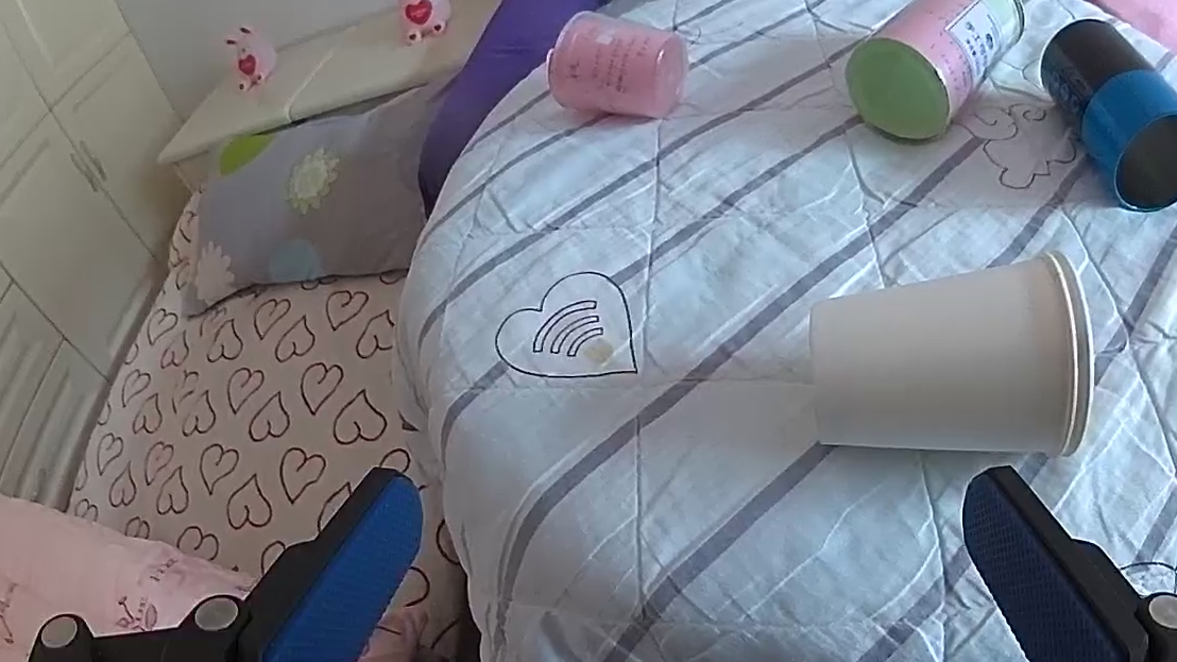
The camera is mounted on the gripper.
**Question:** If a grasp were aimed at the exact centre of this view, on which side of the gripper would the beige paper cup be, right or left?
A. left
B. right
**Answer:** B.

**Question:** If the photo were rotated 180 degrees, would the pink jar be to the left or right of the beige paper cup?
A. left
B. right
**Answer:** B.

**Question:** If the two objects were slid sideways until they lined up along the camera's line of sight, which would block the other from view, the pink jar or the beige paper cup?
A. the pink jar
B. the beige paper cup
**Answer:** B.

